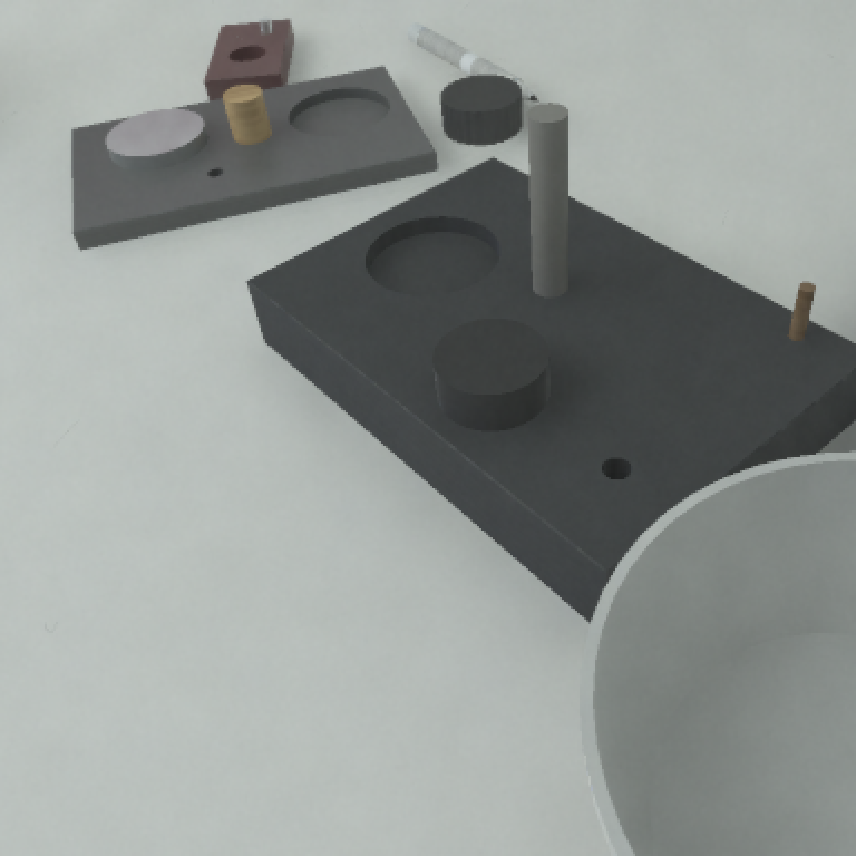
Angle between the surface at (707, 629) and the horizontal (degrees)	69 deg
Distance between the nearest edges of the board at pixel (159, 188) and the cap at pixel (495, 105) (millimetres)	11 millimeters
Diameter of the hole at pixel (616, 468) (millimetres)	7 millimeters
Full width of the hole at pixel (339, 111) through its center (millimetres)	44 millimeters
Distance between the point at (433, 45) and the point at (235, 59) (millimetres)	97 millimeters
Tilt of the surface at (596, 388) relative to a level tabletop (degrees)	0 deg
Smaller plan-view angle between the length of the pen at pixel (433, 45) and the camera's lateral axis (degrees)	57 deg
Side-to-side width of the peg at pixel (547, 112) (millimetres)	11 millimeters
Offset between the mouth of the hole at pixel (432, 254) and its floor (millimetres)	6 millimeters
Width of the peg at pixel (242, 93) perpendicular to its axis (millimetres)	16 millimeters
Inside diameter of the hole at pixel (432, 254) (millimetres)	43 millimeters
